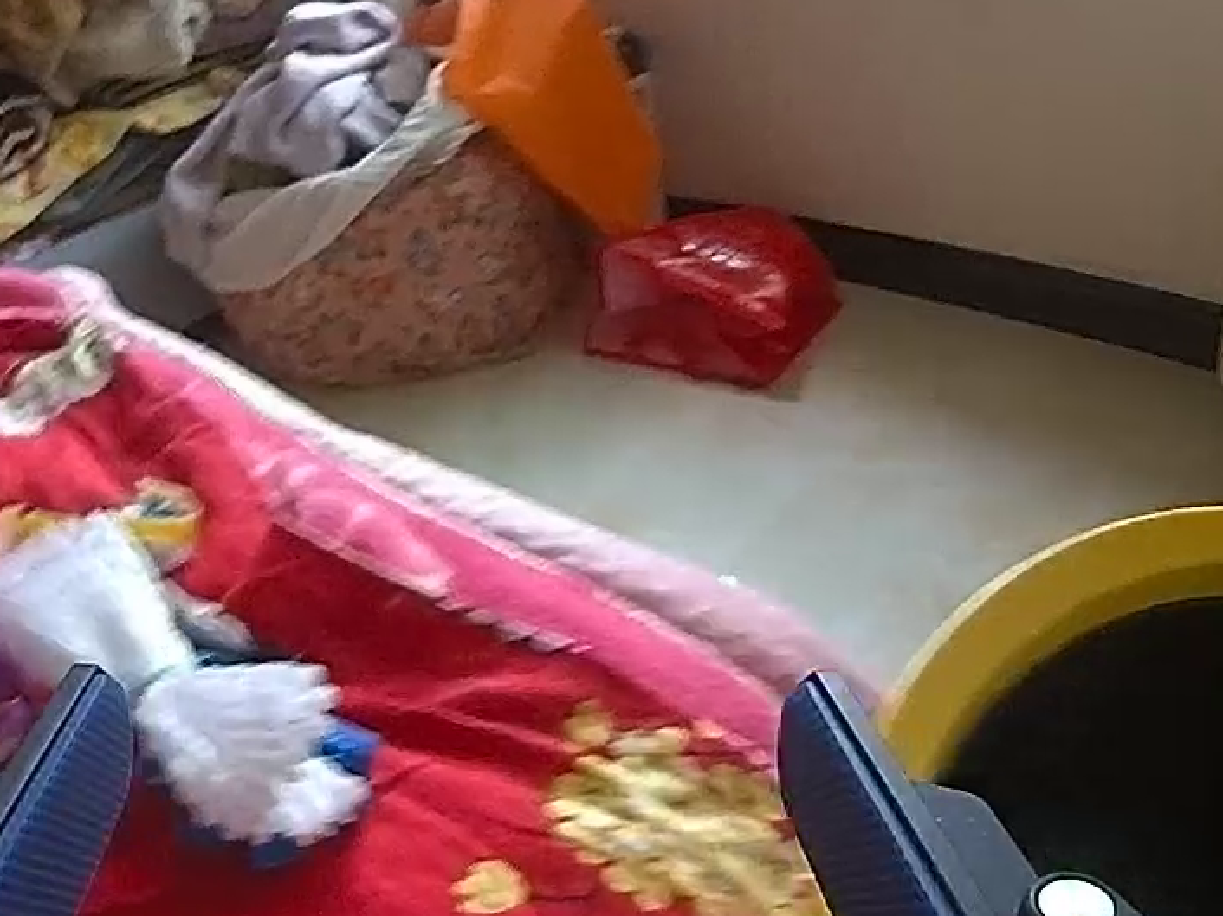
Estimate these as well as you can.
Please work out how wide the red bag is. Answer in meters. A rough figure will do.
0.4 metres
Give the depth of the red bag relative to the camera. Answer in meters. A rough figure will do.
1.4 metres
